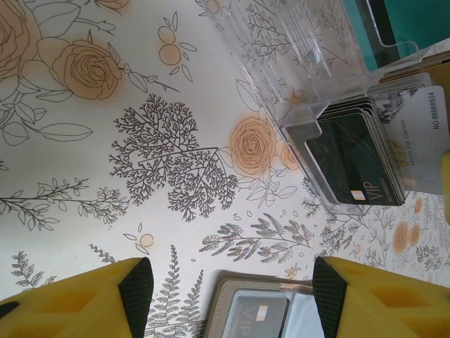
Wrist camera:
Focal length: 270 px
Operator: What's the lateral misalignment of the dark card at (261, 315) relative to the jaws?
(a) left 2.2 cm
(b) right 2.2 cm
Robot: b
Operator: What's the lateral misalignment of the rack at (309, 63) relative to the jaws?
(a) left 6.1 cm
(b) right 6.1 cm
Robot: b
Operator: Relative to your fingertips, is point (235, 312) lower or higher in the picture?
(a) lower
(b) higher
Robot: a
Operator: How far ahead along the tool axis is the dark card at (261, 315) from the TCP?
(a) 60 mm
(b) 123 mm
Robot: a
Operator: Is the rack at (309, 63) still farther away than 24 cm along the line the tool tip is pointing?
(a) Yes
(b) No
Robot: b
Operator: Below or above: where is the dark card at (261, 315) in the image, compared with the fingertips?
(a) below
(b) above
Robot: a
